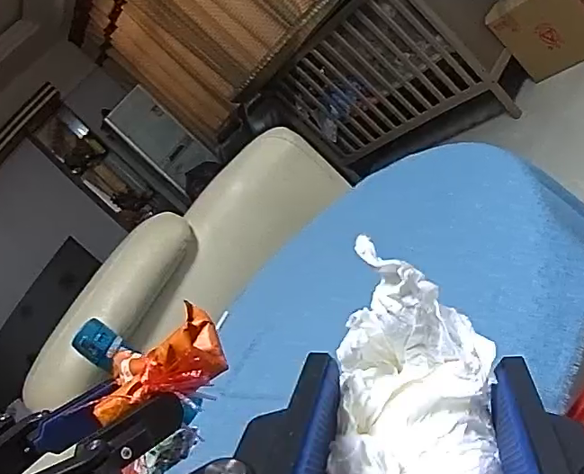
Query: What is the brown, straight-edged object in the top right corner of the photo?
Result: A cardboard box
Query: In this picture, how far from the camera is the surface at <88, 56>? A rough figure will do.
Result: approx. 16 feet
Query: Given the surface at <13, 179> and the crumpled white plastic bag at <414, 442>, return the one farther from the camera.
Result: the surface at <13, 179>
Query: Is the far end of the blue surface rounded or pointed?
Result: Rounded
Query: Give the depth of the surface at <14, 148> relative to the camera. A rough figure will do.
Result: approx. 15 feet
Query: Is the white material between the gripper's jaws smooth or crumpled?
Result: Crumpled
